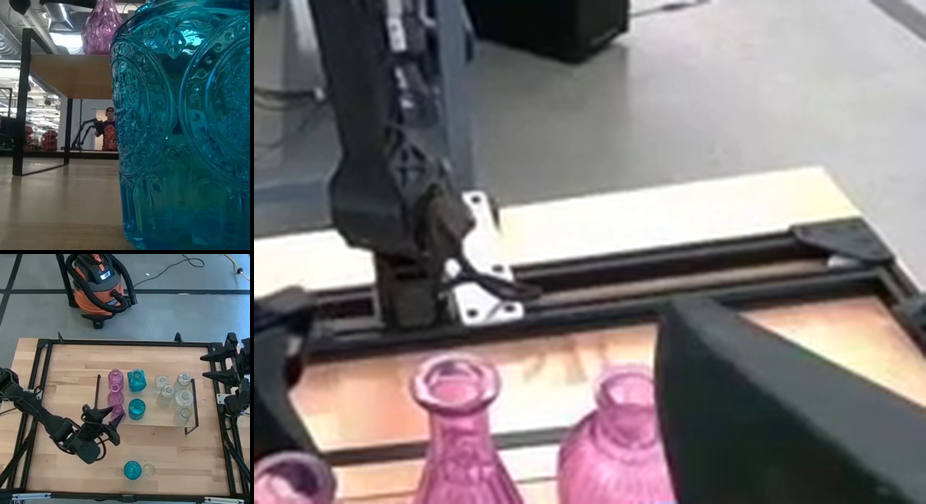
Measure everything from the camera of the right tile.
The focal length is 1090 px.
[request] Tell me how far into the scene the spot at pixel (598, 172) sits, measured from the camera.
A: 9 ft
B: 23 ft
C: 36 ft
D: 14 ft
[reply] A
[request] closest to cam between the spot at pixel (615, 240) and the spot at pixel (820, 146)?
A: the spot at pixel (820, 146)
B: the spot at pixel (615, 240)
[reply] B
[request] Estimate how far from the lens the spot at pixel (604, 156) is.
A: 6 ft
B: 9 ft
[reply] B
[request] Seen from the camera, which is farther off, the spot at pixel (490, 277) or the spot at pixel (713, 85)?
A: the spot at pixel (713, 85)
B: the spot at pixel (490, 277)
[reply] A
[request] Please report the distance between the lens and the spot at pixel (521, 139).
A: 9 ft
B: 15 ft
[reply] A
